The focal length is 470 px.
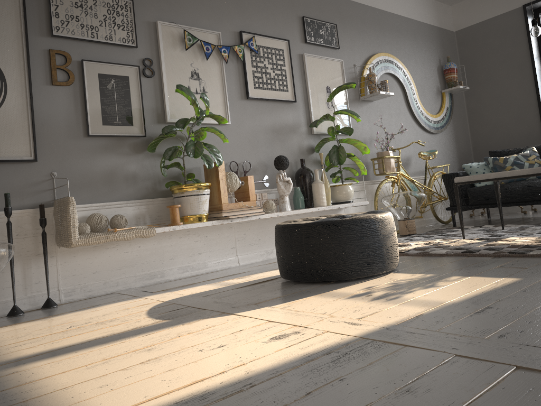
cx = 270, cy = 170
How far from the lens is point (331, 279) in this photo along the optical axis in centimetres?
250

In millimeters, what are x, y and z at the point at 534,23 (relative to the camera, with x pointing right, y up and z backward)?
(1943, 1085, -3441)

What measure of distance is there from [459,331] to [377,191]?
3.35m

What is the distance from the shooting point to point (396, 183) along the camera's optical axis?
5.01 metres

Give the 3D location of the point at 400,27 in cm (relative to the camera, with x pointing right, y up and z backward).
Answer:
(161, 178, -580)

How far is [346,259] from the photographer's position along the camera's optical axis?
8.15ft

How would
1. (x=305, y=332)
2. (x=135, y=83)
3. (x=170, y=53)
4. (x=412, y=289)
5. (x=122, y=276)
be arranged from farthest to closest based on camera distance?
(x=170, y=53) > (x=135, y=83) > (x=122, y=276) > (x=412, y=289) > (x=305, y=332)

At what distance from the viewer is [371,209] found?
499cm

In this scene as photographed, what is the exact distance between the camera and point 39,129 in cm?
296

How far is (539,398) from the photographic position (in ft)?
3.18

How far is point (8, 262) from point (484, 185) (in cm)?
438

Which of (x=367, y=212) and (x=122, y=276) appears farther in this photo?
(x=122, y=276)

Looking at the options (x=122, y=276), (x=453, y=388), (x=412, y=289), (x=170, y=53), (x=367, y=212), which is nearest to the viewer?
(x=453, y=388)

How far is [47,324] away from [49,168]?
1.08 metres

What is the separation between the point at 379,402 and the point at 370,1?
17.0 ft

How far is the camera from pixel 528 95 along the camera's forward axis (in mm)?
5983

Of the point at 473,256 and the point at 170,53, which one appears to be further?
the point at 170,53

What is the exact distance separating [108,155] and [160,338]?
176 centimetres

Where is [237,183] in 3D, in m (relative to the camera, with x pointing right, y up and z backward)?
(-0.25, -0.09, -3.55)

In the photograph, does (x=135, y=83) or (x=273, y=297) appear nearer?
(x=273, y=297)

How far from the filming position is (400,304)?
1.89 meters

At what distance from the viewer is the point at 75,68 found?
315cm

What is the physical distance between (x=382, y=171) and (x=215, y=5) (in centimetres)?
235
